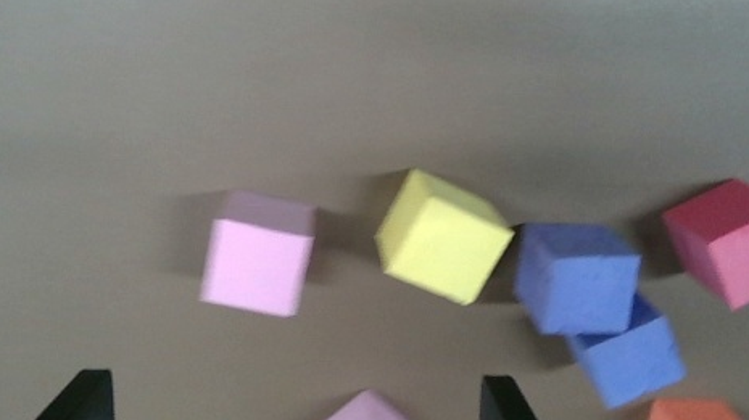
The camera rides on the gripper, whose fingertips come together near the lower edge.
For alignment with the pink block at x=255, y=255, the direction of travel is left.
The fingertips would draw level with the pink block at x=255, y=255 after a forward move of twenty-four centimetres.
